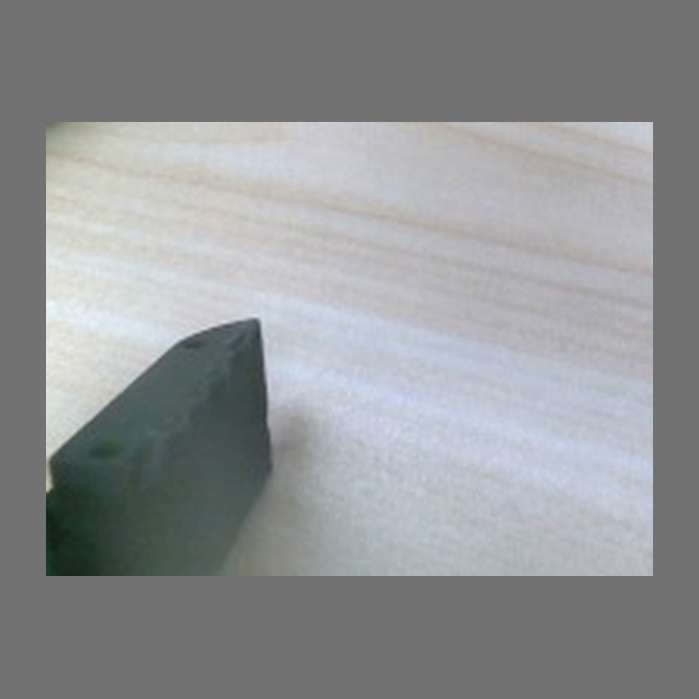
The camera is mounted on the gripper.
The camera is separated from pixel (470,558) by 3.9 inches.
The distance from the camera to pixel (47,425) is 4.6 inches.
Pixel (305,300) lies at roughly 4.8 inches from the camera.
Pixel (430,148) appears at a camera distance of 5.2 inches.
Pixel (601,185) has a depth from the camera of 4.9 inches.
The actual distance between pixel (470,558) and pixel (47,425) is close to 2.8 inches.
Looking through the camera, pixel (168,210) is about 5.3 inches away.
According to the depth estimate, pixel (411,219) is 5.0 inches from the camera.
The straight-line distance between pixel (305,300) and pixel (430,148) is 1.6 inches.
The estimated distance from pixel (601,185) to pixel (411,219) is 1.5 inches.
